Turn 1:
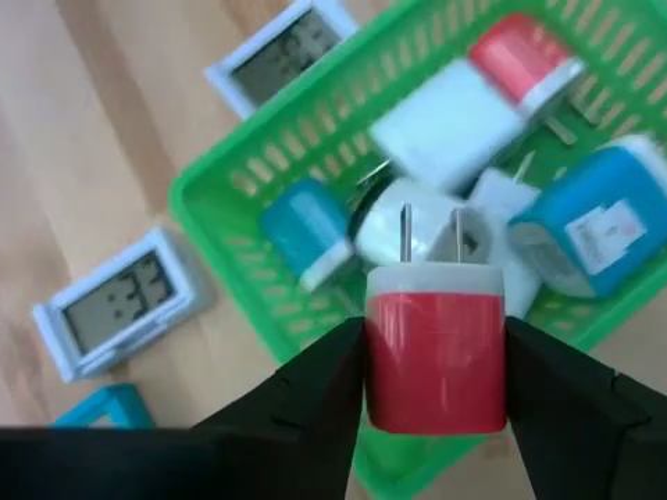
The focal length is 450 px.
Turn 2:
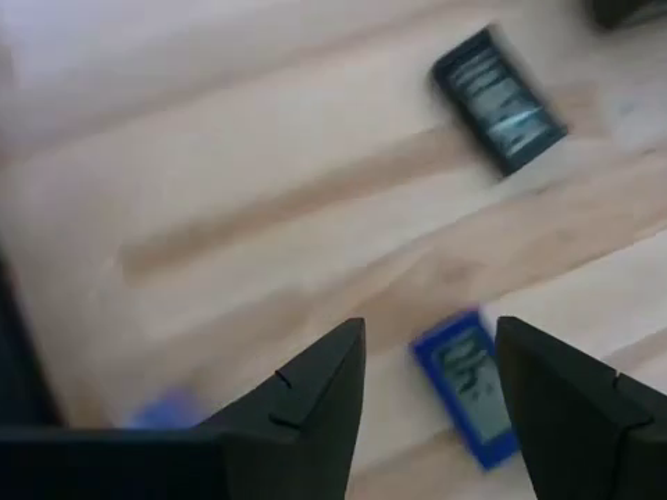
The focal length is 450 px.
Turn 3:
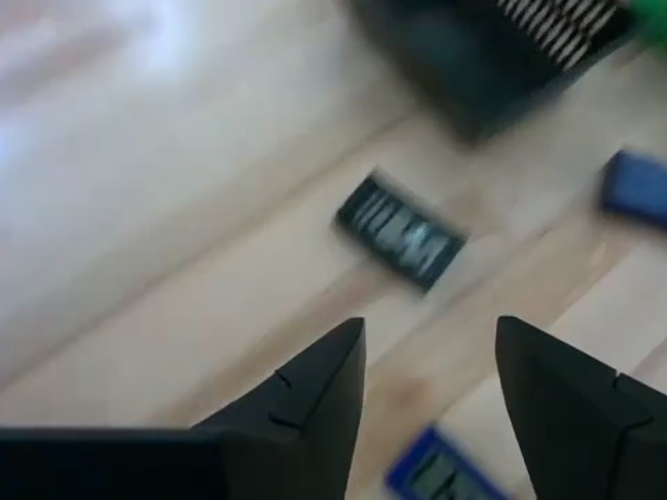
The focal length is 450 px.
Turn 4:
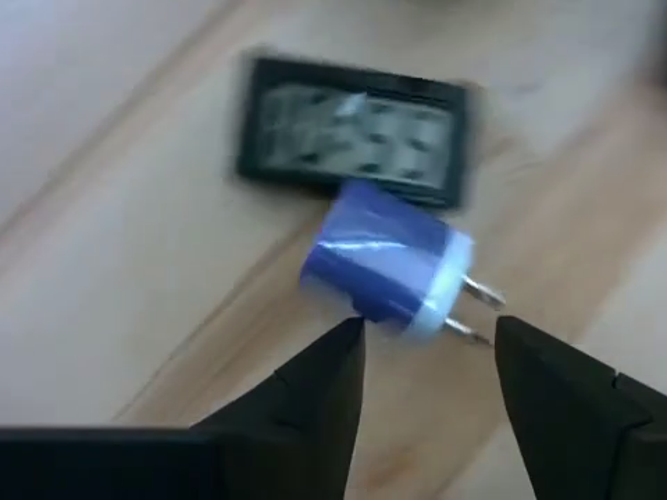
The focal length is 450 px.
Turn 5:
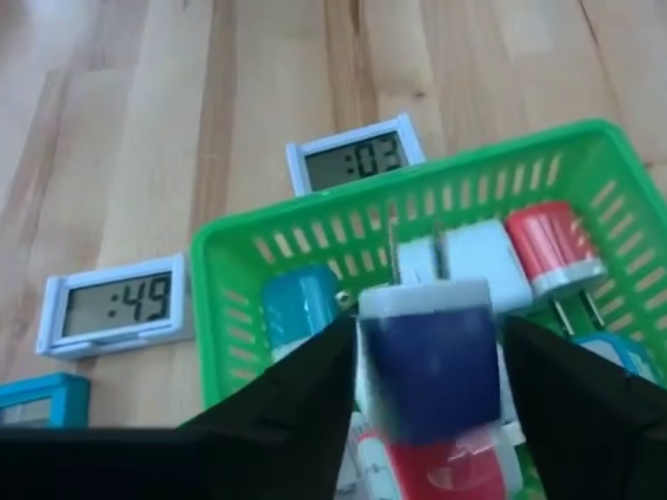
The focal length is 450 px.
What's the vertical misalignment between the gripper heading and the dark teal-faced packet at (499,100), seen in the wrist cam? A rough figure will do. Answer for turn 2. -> Approximately 0.05m up.
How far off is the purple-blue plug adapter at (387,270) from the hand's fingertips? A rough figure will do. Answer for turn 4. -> Distance is 0.02m.
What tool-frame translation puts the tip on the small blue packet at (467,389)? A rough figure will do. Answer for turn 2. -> Travel 0.02m to the right, 0.07m down and 0.07m forward.
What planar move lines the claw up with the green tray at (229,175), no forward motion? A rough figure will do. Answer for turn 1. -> Approximately 0.06m to the left and 0.03m up.
